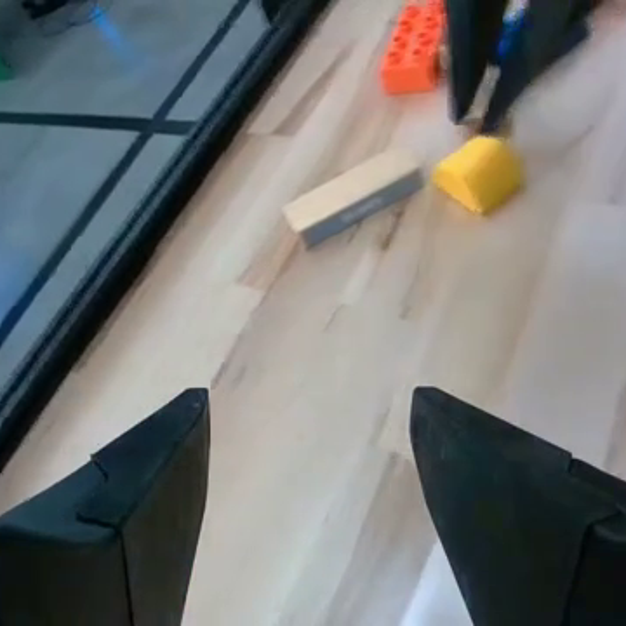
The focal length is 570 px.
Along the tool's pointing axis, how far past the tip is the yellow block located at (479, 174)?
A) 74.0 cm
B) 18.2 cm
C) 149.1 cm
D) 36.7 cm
B) 18.2 cm

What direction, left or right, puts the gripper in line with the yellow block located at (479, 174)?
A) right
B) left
A) right

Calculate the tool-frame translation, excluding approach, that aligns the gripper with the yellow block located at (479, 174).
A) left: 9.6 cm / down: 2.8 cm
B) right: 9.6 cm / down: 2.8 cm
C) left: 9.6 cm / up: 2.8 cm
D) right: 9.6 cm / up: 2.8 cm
D) right: 9.6 cm / up: 2.8 cm

